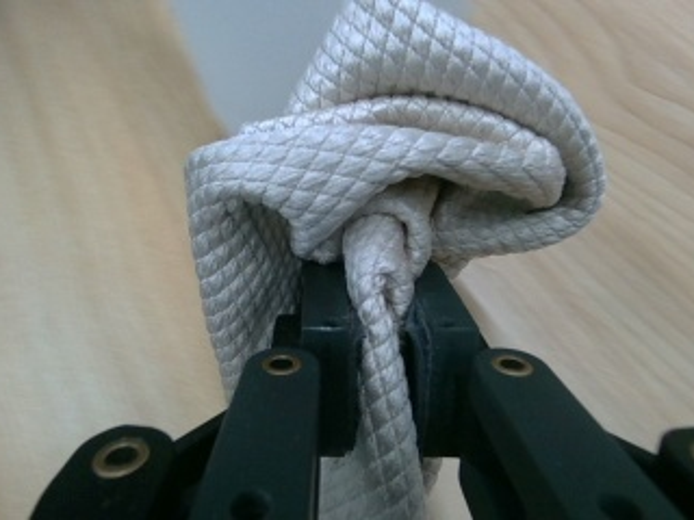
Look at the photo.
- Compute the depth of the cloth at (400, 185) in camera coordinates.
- 8.7 cm
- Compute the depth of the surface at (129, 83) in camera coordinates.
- 18.8 cm
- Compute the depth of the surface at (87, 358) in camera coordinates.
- 14.3 cm
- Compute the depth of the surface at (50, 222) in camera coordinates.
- 16.4 cm
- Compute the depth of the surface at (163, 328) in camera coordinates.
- 14.6 cm
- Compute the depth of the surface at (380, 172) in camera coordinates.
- 7.9 cm
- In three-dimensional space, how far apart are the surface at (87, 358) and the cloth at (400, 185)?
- 11.6 cm
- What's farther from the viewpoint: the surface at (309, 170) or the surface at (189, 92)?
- the surface at (189, 92)
